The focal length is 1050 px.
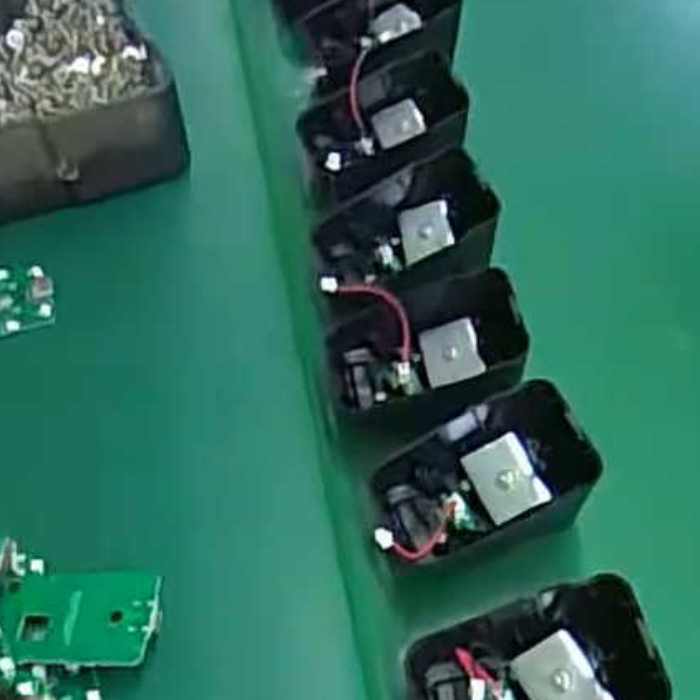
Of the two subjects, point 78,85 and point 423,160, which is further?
point 78,85

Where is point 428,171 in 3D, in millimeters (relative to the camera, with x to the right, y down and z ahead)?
(31, -69, 415)

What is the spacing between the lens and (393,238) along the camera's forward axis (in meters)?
0.423

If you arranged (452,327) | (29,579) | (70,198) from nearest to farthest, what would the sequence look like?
1. (29,579)
2. (452,327)
3. (70,198)

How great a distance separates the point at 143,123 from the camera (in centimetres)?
43.4

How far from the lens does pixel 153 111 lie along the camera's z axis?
1.414 ft

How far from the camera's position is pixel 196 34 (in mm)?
534

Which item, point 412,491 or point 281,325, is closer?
point 412,491

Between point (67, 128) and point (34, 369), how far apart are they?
4.98 inches

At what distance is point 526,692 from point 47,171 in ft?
0.905

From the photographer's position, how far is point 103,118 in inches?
16.43

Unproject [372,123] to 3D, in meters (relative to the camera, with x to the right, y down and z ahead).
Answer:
(0.010, -0.098, 0.461)

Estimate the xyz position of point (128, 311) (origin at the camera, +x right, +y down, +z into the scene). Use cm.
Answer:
(-10.0, -1.7, 48.1)

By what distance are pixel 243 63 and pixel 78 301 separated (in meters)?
0.147

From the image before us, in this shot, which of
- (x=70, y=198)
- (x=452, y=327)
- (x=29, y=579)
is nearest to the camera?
(x=29, y=579)

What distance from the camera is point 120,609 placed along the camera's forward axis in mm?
319

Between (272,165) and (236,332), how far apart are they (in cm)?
7.8

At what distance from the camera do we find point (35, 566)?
13.36 inches

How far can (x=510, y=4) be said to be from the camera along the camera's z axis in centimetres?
197.9

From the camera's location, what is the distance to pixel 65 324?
480 mm

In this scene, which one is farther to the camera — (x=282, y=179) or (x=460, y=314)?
(x=282, y=179)

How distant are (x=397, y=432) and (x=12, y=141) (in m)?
0.190
